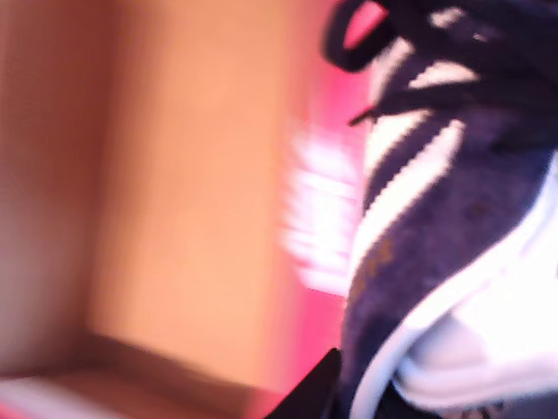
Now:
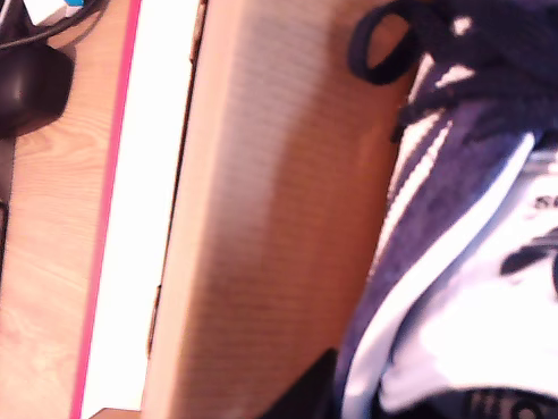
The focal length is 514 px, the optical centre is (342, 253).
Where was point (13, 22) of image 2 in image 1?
out of view
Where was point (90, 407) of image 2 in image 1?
out of view
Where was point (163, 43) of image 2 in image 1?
out of view
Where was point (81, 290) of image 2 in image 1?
out of view
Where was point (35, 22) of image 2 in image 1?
out of view
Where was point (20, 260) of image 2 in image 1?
out of view
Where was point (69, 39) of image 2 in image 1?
out of view
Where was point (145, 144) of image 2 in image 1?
out of view
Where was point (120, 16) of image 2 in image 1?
out of view
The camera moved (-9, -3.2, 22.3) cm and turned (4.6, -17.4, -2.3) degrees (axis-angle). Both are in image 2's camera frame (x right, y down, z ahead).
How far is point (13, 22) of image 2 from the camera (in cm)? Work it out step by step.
Same point in image 1: out of view, so can't triangulate
Depth by eye ≈ 46.7 cm
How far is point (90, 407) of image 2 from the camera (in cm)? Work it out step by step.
Same point in image 1: out of view, so can't triangulate
Depth by eye ≈ 32.0 cm
